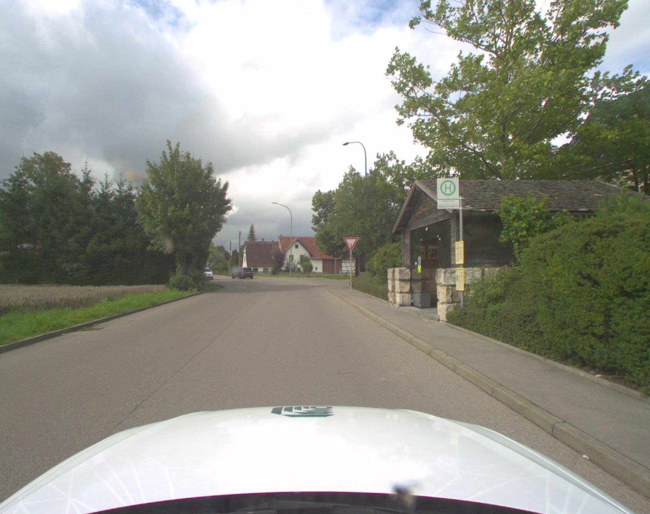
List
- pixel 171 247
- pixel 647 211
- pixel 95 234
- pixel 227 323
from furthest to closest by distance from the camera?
pixel 95 234 > pixel 171 247 > pixel 227 323 > pixel 647 211

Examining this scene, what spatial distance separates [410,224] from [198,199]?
15545 millimetres

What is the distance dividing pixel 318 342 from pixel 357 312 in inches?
200

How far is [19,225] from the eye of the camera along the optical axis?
24.5 metres

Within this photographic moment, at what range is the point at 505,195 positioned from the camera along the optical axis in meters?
10.0

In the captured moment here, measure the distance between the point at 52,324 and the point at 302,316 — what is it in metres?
6.73

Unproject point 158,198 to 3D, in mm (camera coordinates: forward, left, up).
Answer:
(23918, 11028, 3786)

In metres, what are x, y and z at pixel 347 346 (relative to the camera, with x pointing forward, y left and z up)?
(7.17, -0.39, -1.68)

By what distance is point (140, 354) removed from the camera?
258 inches

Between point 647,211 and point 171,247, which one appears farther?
point 171,247

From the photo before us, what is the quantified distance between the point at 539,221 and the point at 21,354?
425 inches

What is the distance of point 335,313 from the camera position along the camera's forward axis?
39.8ft

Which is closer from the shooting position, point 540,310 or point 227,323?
point 540,310

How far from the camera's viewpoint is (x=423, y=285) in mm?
13641

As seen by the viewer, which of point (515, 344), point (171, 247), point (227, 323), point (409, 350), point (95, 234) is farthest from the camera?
point (95, 234)

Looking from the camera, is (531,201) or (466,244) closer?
(531,201)

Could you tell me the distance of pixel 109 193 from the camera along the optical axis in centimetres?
2676

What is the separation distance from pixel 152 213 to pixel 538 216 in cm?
2094

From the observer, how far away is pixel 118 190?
26.9m

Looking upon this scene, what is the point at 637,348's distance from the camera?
158 inches

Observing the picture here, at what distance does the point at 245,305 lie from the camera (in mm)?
15113

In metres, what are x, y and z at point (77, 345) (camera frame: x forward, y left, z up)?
(7.50, 5.24, -1.84)

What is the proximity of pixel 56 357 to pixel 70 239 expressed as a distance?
22.7 metres
